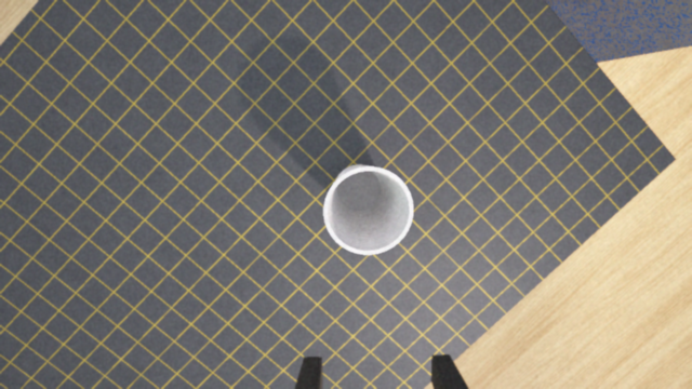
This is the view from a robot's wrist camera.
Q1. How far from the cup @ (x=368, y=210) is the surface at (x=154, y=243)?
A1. 10in

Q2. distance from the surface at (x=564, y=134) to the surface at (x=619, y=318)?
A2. 48in

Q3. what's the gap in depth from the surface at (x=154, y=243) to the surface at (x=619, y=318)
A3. 36in

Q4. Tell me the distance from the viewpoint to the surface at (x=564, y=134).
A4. 19in

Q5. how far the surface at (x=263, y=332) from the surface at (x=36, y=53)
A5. 15in

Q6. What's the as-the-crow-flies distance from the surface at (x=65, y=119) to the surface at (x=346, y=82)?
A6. 12in

